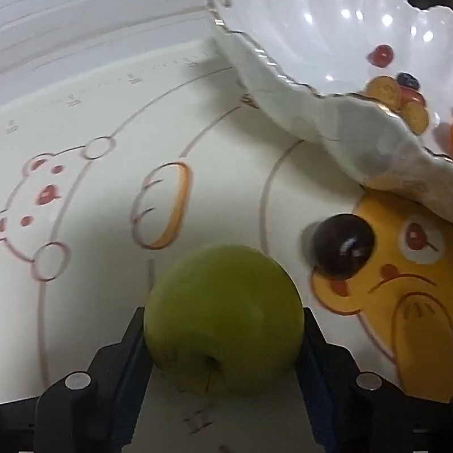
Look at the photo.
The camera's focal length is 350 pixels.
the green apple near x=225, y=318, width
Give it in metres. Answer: 0.045 m
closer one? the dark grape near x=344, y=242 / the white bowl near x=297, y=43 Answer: the dark grape
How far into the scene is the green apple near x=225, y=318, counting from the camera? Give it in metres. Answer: 0.086 m
